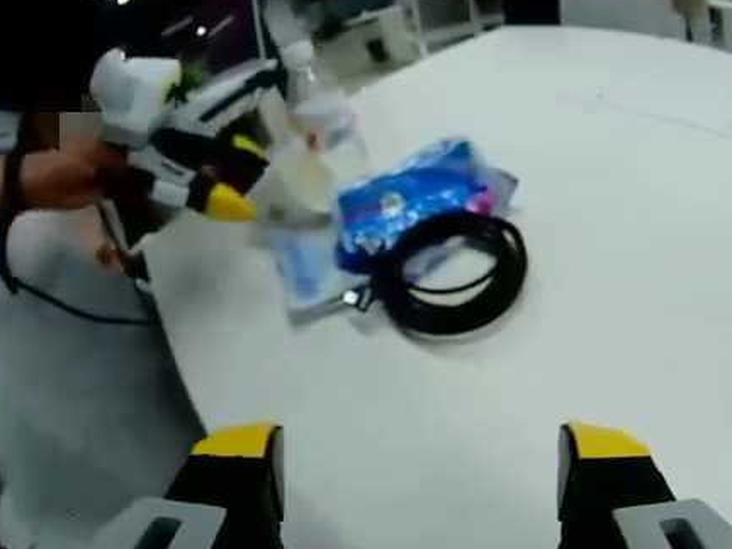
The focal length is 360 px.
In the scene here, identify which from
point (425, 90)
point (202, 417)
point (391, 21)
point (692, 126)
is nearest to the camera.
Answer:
point (202, 417)

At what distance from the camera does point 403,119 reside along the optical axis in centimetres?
50.6

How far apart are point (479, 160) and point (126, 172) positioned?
1.003 ft

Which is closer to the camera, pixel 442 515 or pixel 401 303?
pixel 442 515

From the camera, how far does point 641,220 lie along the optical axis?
218mm

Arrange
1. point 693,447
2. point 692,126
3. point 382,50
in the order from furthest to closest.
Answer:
point 382,50, point 692,126, point 693,447

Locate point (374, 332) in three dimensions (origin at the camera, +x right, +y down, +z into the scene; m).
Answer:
(0.006, 0.040, 0.246)

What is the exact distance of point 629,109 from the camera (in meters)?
0.33

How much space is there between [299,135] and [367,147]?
155mm

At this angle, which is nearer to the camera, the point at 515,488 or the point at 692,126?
the point at 515,488

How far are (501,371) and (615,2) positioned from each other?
142.0cm

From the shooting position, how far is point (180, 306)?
365mm

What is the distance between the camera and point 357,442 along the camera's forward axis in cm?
19.2

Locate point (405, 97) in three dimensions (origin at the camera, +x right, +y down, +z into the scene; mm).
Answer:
(64, -317, 588)

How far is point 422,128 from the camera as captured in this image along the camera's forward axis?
46.2cm

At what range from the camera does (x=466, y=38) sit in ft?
6.72

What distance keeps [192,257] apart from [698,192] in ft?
1.87

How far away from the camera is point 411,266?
26.8 centimetres

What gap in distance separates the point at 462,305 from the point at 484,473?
0.346 ft

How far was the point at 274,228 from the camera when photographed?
34.2 cm

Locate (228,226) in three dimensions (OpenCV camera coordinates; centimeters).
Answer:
(-18.6, -6.3, 45.7)

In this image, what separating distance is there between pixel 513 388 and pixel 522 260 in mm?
86

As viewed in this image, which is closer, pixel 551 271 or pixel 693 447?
pixel 693 447
